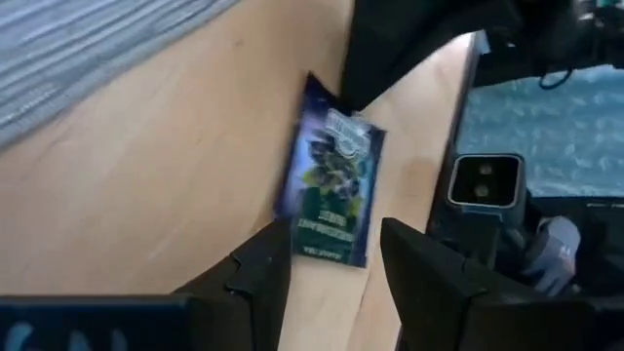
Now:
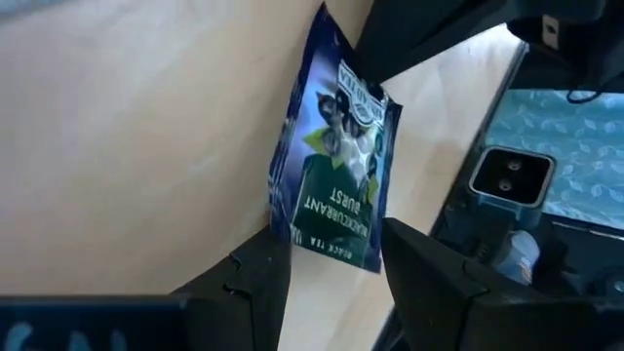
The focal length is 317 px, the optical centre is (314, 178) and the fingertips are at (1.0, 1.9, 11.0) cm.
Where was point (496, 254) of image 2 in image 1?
[489, 256]
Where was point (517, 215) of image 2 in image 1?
[500, 217]
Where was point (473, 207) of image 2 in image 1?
[458, 217]
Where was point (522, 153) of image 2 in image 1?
[489, 156]
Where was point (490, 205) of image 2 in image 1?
[474, 212]
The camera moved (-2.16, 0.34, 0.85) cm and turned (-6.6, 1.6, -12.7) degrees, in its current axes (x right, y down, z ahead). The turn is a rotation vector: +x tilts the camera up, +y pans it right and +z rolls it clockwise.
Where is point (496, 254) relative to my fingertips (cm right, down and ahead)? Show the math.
Match in image 1: (489, 256)
Lens distortion: small
Corrected for the turn = (489, 256) rotated by (6.6, -1.6, 12.7) degrees = (457, 251)
Disparity in x = 457 - 496 = -39 px
Pixels from centre = 457 - 314 = 143 px
Depth = (focal length * move right - pixels from centre * move ahead) / disparity = (317 * (-2.16) - 143 * 0.85) / (-39) = (-684.72 - 121.55) / (-39) = -806.27 / (-39) = 20.7 cm
Right of the camera ~ 12.0 cm
Down from the camera ~ 5.1 cm
Offset = (right, down, depth) - fingertips = (12.0, 5.1, 20.7) - (1.0, 1.9, 11.0) = (11.0, 3.2, 9.7) cm
Would closing now pinch that exact spot? no
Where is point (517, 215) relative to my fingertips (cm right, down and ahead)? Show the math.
Match in image 1: (500, 217)
Lens distortion: small
Corrected for the turn = (500, 217) rotated by (6.6, -1.6, 12.7) degrees = (477, 218)
Disparity in x = 477 - 517 = -40 px
Pixels from centre = 477 - 314 = 163 px
Depth = (focal length * move right - pixels from centre * move ahead) / disparity = (317 * (-2.16) - 163 * 0.85) / (-40) = (-684.72 - 138.55) / (-40) = -823.27 / (-40) = 20.6 cm
Right of the camera = (x - centre x) * depth / focal length = (517 - 314) * 20.6 / 317 = 13.2 cm
Down from the camera = (y - centre y) * depth / focal length = (215 - 178) * 20.6 / 317 = 2.4 cm
Offset = (right, down, depth) - fingertips = (13.2, 2.4, 20.6) - (1.0, 1.9, 11.0) = (12.2, 0.5, 9.6) cm
Would closing now pinch that exact spot? no
